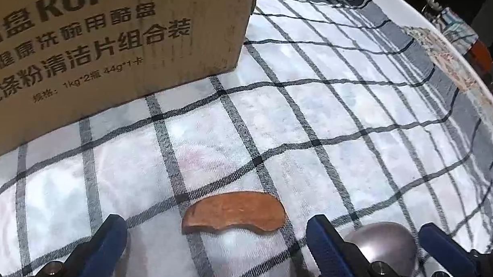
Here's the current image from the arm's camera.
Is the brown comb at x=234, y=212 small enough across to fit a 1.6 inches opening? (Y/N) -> Y
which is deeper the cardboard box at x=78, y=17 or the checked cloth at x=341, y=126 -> The checked cloth
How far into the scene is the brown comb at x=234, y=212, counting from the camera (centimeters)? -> 12.6 centimeters
